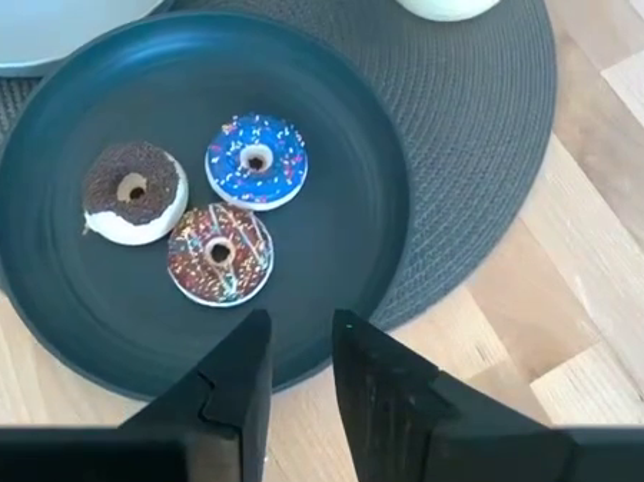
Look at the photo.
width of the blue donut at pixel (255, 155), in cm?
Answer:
4.9 centimetres
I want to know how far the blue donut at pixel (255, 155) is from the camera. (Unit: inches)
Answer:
9.0 inches
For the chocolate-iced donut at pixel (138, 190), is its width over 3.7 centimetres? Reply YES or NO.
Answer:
YES
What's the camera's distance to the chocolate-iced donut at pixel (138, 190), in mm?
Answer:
221 millimetres
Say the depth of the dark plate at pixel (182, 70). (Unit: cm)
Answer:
24.6 centimetres
